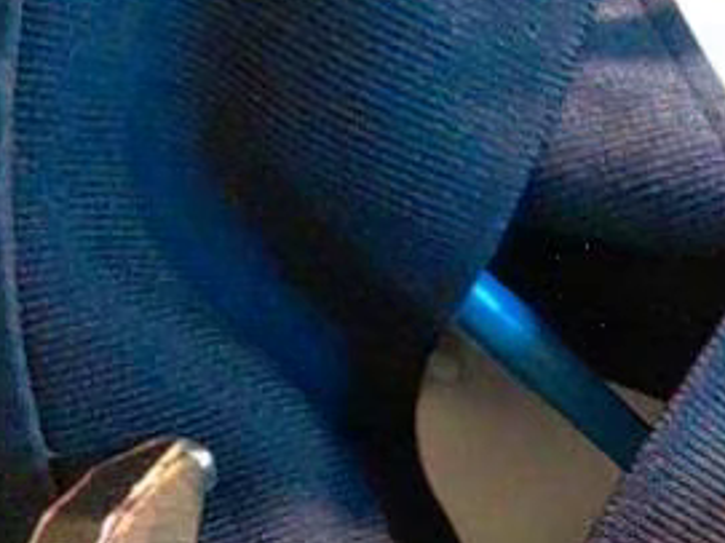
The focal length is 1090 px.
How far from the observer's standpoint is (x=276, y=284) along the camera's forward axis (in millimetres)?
113

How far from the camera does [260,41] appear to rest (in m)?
0.105

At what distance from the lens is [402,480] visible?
0.396 feet

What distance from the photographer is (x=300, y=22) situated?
102 millimetres

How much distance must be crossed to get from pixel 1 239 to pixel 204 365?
2.3 cm

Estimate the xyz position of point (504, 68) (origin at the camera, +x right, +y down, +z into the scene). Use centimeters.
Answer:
(1.3, -1.9, 10.1)

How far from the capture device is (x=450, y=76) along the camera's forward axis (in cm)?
10.2

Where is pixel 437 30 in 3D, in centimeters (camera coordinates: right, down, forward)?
(0.7, -2.2, 10.1)

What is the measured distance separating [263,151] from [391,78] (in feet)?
0.054

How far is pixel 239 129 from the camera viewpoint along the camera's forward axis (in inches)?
4.35

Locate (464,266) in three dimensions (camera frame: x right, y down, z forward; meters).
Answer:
(0.010, 0.000, 0.106)

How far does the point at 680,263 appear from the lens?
11.9 centimetres

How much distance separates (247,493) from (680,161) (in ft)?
0.186

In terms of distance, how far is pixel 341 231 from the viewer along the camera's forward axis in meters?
0.112

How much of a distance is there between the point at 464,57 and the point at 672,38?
3.2cm

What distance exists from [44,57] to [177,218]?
0.065 ft

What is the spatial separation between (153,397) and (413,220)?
0.102ft

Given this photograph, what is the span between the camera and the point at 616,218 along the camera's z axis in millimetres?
113
